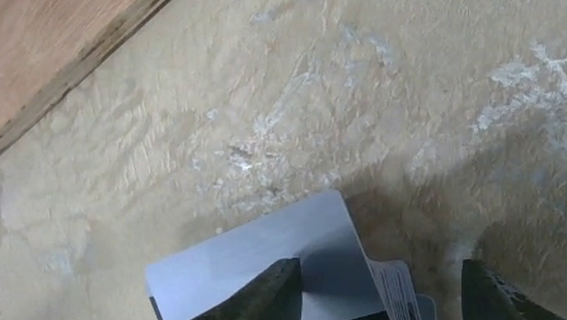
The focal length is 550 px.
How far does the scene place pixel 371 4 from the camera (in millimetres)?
152

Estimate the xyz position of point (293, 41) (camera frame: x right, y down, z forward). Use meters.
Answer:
(0.003, -0.036, 0.170)

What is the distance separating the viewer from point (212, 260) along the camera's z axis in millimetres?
173

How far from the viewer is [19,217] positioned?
0.280 metres

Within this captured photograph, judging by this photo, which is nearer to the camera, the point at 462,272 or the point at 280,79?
the point at 462,272

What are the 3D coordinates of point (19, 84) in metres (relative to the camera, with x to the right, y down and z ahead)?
(-0.100, -0.029, 0.236)

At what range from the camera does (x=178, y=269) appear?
0.600 feet

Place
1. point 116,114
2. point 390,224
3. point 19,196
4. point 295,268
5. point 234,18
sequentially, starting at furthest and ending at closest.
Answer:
point 19,196
point 116,114
point 234,18
point 390,224
point 295,268

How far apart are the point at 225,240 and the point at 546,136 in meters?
0.095

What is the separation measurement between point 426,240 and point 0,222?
22.1 cm

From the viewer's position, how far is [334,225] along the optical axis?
144 mm

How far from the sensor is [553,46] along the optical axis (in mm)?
123

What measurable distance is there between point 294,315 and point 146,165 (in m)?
0.112

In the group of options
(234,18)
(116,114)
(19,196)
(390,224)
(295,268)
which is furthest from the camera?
(19,196)

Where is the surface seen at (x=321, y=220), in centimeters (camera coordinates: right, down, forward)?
(1.0, 1.6, 14.7)

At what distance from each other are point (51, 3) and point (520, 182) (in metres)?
0.174

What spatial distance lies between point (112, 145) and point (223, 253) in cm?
8.3

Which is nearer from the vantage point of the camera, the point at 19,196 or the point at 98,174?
the point at 98,174

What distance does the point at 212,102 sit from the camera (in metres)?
0.194

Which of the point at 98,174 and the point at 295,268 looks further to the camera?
the point at 98,174

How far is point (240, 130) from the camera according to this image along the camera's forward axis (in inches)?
7.41

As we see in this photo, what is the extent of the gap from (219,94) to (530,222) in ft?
0.357

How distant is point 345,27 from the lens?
0.518 ft
